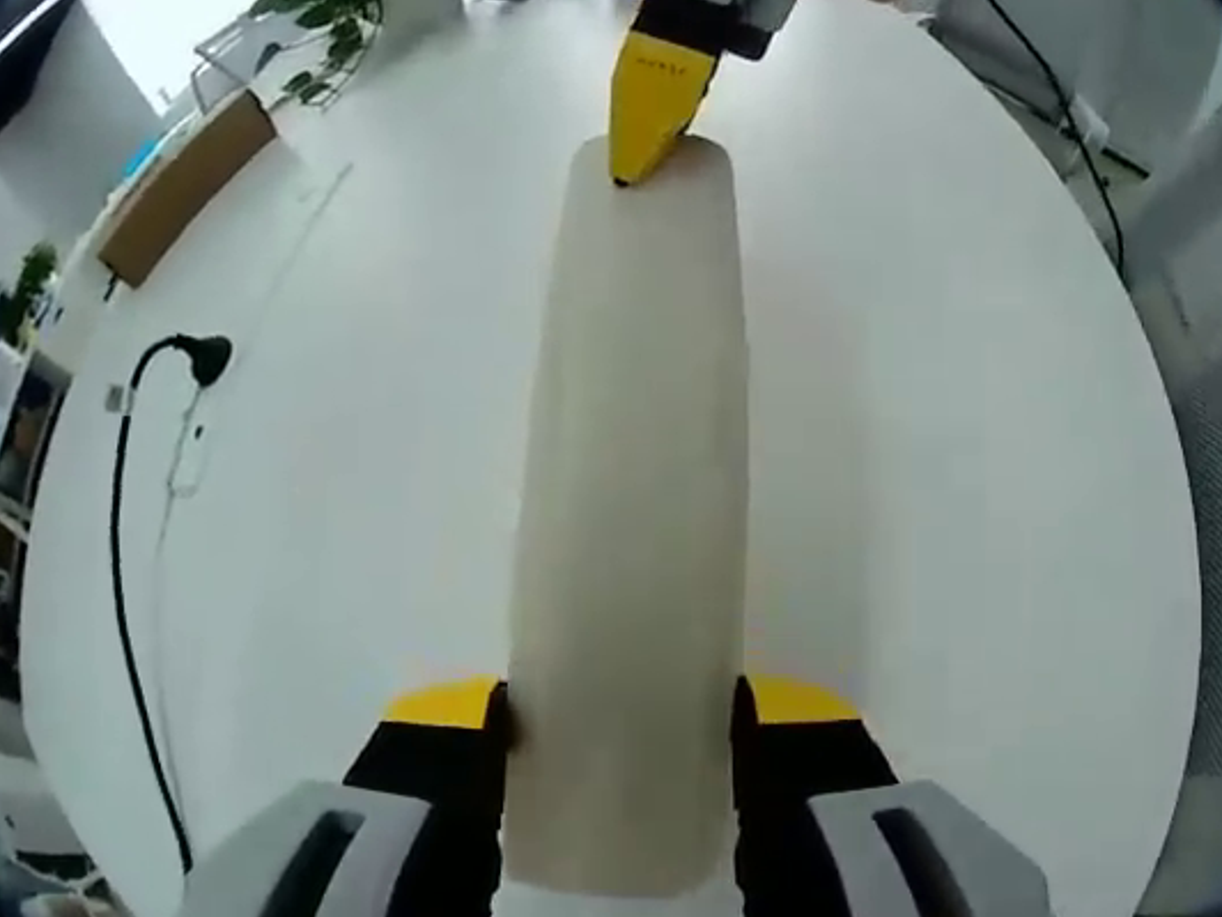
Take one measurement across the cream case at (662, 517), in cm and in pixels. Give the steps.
True size ≈ 5.4 cm
Endpoints: (521, 512), (746, 521)
Size in pixels = √((746 − 521)² + (521 − 512)²) = 225 px
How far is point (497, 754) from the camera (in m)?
0.087
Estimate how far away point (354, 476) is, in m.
0.185
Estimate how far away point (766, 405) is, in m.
0.173
